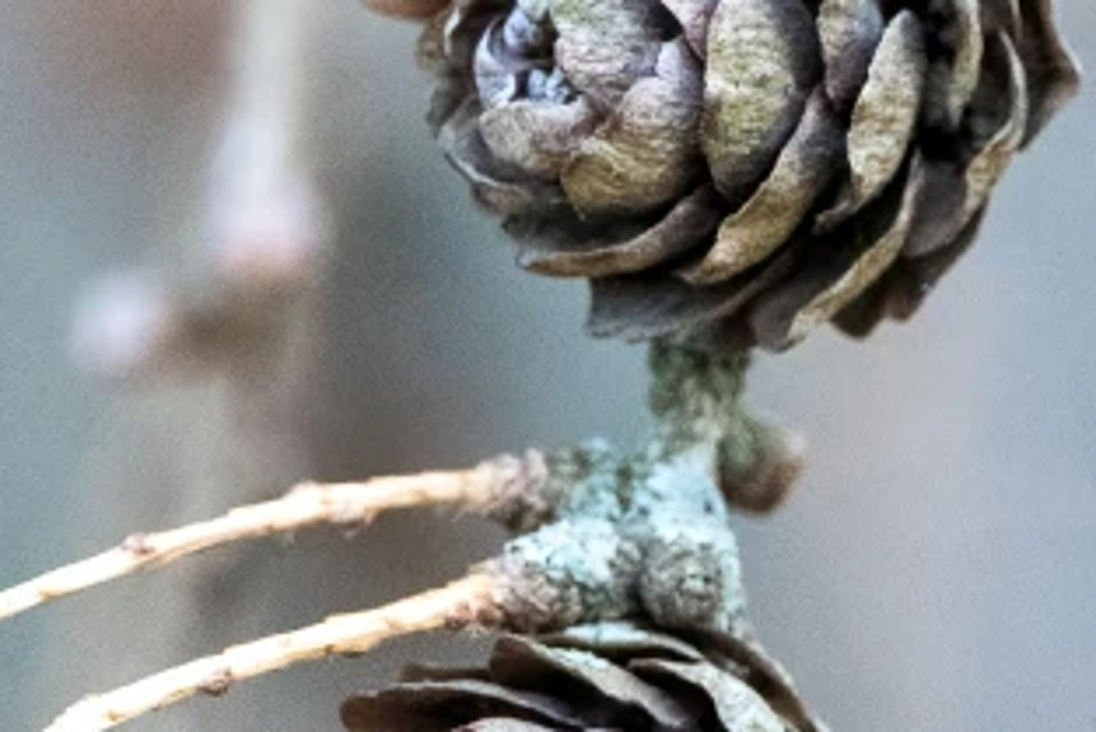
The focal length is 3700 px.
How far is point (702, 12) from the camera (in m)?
0.16
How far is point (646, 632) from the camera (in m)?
0.16
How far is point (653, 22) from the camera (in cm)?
15.9
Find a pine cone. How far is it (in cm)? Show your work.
Location: (751, 71)
Opposite edges: (435, 127), (1052, 22)
Size in the image = sqrt((1052 - 435)^2 + (127 - 22)^2) = 626 px
Physical size: about 2.7 cm
Distance = focal length * physical size / size in the image = 3700 * 2.7 / 626 = 16.0 cm
